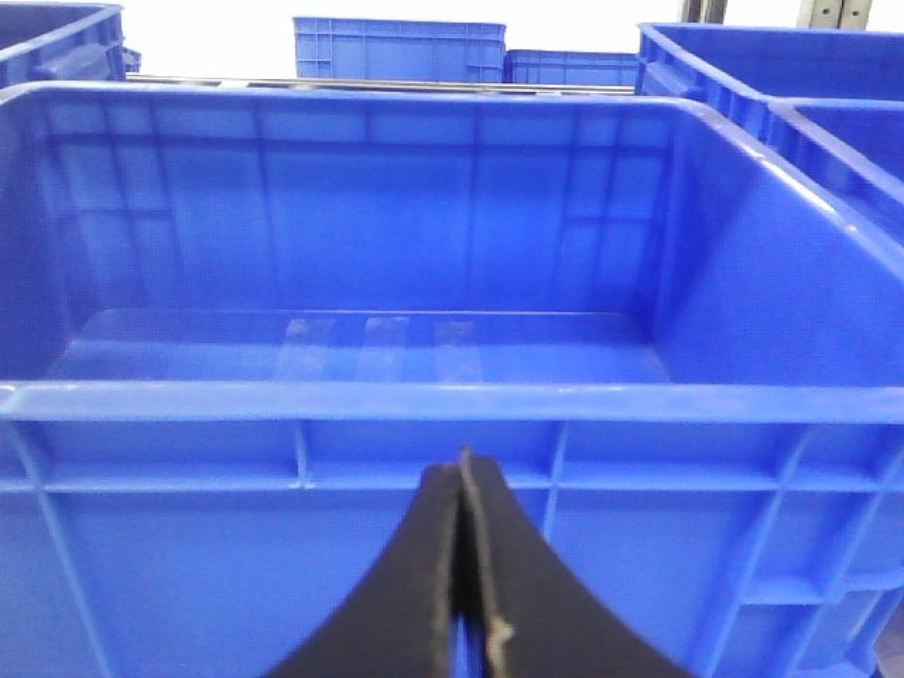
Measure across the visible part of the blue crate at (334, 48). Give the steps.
Real size ≈ 40.7 cm
Edge pixels: (297, 47), (503, 54)
Apparent size = sqrt((503 - 297)^2 + (54 - 47)^2) = 206 px
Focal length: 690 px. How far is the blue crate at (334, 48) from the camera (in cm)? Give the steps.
Depth = focal length * real size / apparent size = 690 * 40.7 / 206 = 136.3 cm
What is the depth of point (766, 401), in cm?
18.0
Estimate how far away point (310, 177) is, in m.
0.455
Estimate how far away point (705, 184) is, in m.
0.411
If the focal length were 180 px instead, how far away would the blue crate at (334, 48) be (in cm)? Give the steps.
Depth = focal length * real size / apparent size = 180 * 40.7 / 206 = 35.6 cm
